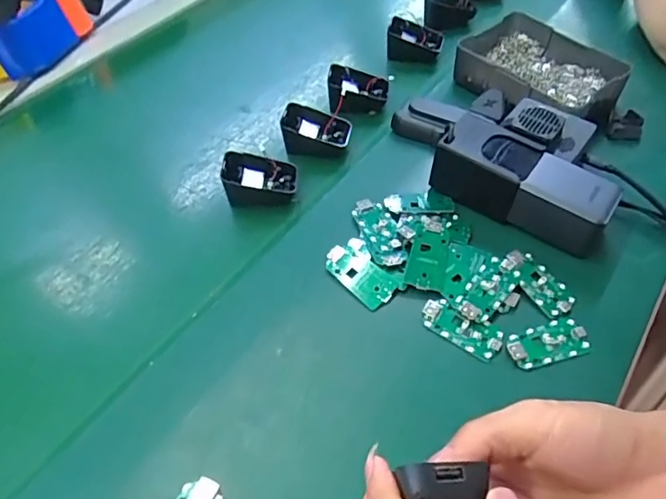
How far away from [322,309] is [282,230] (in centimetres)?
10.6

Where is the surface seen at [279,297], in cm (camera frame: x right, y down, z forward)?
(-4.4, 3.9, 45.2)

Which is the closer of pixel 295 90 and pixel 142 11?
pixel 295 90

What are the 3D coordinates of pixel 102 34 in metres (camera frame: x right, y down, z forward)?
(-0.313, -0.293, 0.766)

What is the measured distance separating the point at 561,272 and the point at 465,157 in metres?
0.13

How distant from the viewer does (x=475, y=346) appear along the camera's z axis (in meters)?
0.41

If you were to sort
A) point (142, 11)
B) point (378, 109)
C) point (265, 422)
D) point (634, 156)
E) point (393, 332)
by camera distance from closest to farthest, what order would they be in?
point (265, 422) → point (393, 332) → point (634, 156) → point (378, 109) → point (142, 11)

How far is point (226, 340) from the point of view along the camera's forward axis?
0.43 meters

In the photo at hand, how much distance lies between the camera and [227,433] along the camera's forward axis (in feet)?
1.24

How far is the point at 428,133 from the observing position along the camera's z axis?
0.56 m

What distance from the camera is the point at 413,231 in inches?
18.41

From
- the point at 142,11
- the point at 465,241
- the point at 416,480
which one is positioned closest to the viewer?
the point at 416,480

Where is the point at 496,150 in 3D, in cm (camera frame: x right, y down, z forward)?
(14.3, -8.7, 47.1)

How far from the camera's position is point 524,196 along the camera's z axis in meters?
0.45

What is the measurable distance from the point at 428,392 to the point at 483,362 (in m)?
0.05

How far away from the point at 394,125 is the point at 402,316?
0.23 metres

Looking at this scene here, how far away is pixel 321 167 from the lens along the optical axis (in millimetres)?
560

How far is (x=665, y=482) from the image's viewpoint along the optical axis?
0.24 meters

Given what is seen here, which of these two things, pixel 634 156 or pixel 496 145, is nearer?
pixel 496 145

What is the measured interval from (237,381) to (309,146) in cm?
25.6

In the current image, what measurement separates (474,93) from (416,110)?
0.10m

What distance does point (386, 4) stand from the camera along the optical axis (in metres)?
1.23

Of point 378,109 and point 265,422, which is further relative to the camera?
point 378,109
